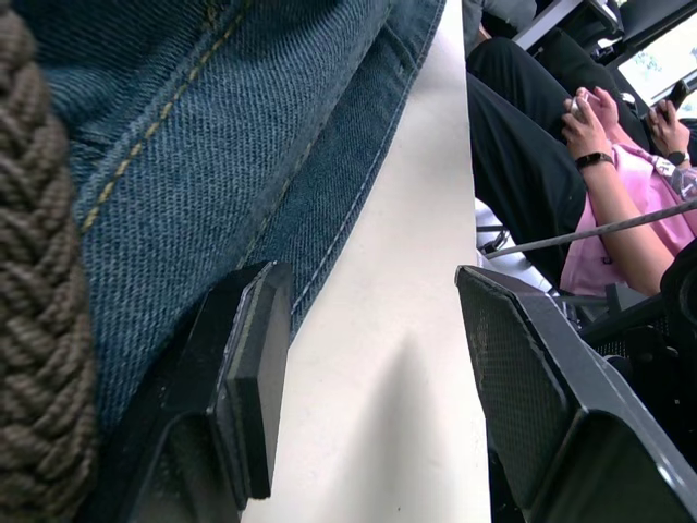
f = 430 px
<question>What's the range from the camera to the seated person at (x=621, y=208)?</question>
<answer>approx. 79.1 cm</answer>
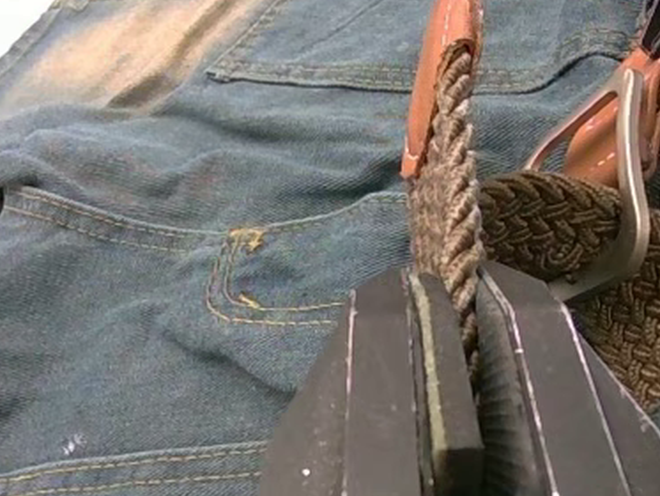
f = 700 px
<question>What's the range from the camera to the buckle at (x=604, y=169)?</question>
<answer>approx. 13.0 cm</answer>
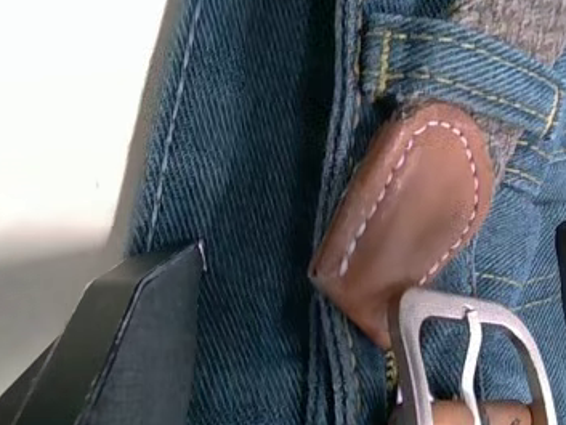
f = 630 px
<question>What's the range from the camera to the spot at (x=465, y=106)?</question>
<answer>approx. 10.2 cm</answer>
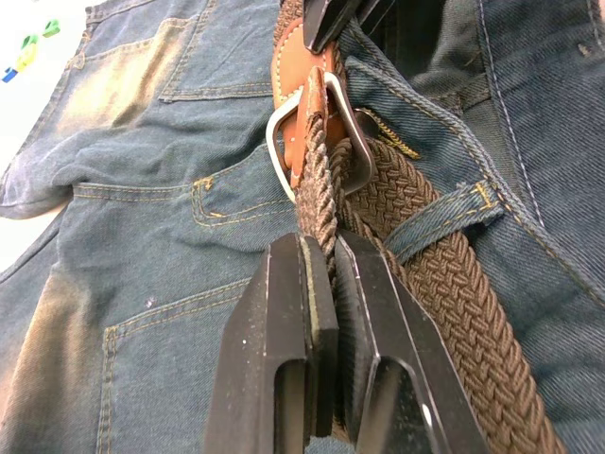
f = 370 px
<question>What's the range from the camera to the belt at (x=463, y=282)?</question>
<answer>approx. 10.0 cm</answer>
